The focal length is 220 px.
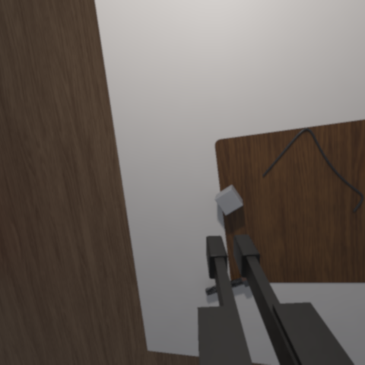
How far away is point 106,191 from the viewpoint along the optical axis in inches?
49.35

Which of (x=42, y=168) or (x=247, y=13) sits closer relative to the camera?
(x=247, y=13)

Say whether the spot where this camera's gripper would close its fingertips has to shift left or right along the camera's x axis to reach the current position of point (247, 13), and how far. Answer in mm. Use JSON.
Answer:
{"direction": "right", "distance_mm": 80}

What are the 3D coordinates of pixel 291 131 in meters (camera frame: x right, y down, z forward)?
(0.200, -0.093, 0.381)

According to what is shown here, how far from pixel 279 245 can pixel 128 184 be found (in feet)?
1.135

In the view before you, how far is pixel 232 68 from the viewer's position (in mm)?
387

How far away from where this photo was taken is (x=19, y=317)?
1.650m

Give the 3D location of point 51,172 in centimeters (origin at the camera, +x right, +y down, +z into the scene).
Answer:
(-75.1, -5.3, 131.8)

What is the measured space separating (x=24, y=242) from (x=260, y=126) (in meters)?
1.667

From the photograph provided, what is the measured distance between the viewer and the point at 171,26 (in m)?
0.399

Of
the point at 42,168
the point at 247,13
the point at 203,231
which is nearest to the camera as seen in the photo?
the point at 247,13

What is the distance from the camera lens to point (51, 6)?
111.3 cm

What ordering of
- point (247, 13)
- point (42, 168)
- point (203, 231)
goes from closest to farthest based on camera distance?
point (247, 13)
point (203, 231)
point (42, 168)

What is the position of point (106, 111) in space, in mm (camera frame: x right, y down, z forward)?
(-386, -366, 1153)

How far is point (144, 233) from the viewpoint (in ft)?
1.652

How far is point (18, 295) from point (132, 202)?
5.537 feet

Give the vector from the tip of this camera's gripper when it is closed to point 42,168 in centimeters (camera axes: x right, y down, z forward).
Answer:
(-84.4, -12.0, 118.1)

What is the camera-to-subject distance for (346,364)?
0.199ft

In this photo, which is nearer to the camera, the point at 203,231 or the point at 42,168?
the point at 203,231

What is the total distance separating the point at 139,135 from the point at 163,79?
0.120m

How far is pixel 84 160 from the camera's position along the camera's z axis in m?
1.247

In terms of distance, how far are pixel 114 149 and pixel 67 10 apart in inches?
27.31

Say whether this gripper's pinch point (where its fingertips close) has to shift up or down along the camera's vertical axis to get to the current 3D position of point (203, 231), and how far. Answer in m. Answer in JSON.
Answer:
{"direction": "down", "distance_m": 0.063}

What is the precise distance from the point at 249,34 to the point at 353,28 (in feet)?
0.536

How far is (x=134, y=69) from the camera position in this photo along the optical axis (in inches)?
17.01
